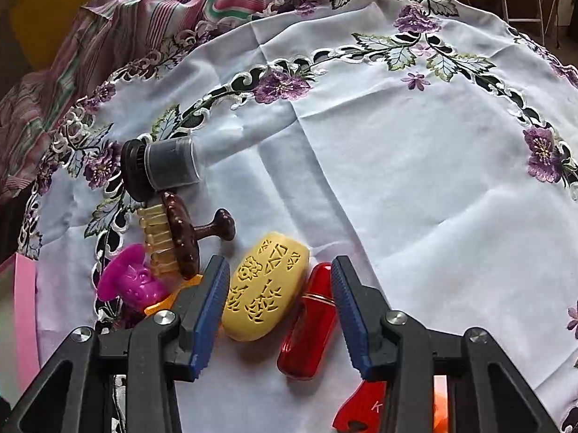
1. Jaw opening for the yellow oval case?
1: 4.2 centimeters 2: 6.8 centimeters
1: 4.2 centimeters
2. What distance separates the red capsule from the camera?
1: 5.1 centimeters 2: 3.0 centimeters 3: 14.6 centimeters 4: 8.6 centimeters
3: 14.6 centimeters
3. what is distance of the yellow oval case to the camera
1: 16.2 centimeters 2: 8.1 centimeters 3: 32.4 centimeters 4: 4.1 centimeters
1: 16.2 centimeters
